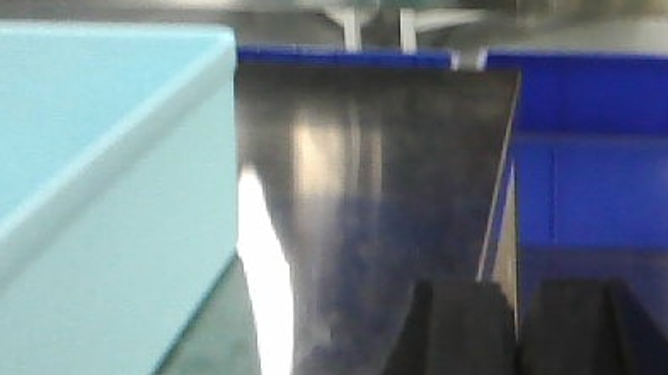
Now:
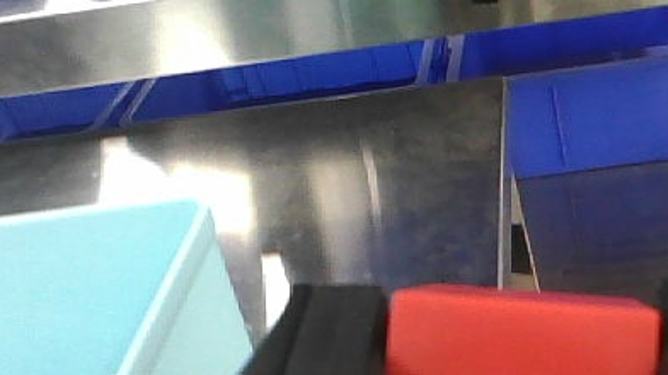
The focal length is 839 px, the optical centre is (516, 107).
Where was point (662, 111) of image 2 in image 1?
[657, 197]
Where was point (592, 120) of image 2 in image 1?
[587, 193]
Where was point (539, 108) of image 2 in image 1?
[537, 171]
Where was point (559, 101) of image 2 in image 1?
[558, 168]
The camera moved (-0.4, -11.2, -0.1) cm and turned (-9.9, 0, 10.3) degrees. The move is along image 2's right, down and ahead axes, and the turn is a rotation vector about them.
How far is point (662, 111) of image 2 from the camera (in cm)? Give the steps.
In image 1: (657, 197)
Lens distortion: small
Without the rotation = (657, 197) rotated by (9.9, 0, -10.3) degrees = (658, 26)
Disparity in y = 26 - 111 = -85 px
Pixels from centre = 26 - 107 = -81 px
Depth = (focal length * move down - pixels from centre * move ahead) / disparity = (839 * (-11.2) - (-81) * (-0.1)) / (-85) = (-9396.8 - 8.1) / (-85) = -9404.9 / (-85) = 110.6 cm
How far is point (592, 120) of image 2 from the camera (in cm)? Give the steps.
In image 1: (587, 193)
Lens distortion: small
Without the rotation = (587, 193) rotated by (9.9, 0, -10.3) degrees = (588, 34)
Disparity in y = 34 - 120 = -86 px
Pixels from centre = 34 - 107 = -73 px
Depth = (focal length * move down - pixels from centre * move ahead) / disparity = (839 * (-11.2) - (-73) * (-0.1)) / (-86) = (-9396.8 - 7.3) / (-86) = -9404.1 / (-86) = 109.4 cm
